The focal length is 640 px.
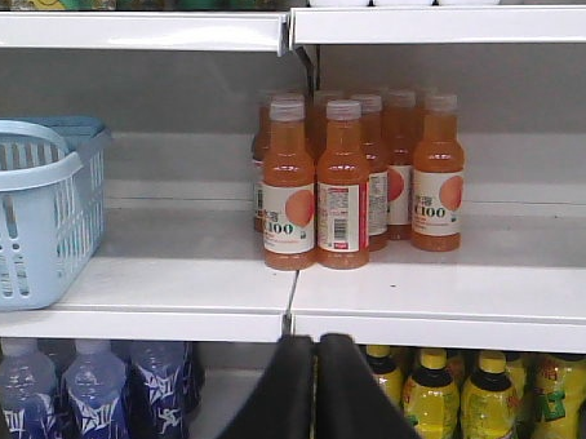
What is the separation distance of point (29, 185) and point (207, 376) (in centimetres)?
56.4

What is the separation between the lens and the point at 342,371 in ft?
0.33

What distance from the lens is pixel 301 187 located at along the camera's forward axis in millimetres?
735

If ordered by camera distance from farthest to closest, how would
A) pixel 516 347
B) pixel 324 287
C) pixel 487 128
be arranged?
pixel 487 128 > pixel 324 287 > pixel 516 347

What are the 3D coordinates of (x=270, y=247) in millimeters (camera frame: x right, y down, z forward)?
(-27, 34, 767)

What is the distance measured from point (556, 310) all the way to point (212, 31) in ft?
1.44

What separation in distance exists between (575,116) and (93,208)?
667mm

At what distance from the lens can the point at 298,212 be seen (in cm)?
74.3

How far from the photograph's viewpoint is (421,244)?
821 millimetres

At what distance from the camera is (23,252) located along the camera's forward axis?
641mm

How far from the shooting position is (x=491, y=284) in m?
0.71

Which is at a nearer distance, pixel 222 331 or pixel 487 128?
pixel 222 331

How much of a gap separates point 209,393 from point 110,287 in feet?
1.23

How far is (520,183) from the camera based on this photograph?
36.99 inches

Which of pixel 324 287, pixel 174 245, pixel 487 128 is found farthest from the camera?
pixel 487 128

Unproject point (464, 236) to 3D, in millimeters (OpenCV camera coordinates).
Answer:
(232, 24, 862)

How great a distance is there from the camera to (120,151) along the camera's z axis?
990mm

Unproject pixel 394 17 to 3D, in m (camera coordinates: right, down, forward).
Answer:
(0.087, -0.174, 0.548)

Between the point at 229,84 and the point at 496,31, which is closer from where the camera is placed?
the point at 496,31

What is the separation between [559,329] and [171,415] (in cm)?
53.0

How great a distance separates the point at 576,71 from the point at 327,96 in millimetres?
367

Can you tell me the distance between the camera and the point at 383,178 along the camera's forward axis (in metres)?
0.79
